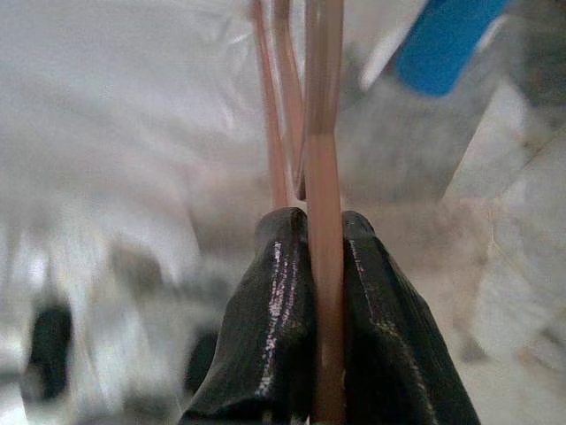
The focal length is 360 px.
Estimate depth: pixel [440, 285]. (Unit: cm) 71.8 cm
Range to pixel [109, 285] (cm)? 65.3 cm
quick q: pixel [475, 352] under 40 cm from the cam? no
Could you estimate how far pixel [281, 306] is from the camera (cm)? 6.0 cm
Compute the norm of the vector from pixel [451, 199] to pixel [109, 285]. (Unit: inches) 27.4 in
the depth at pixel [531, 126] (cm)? 80.2 cm
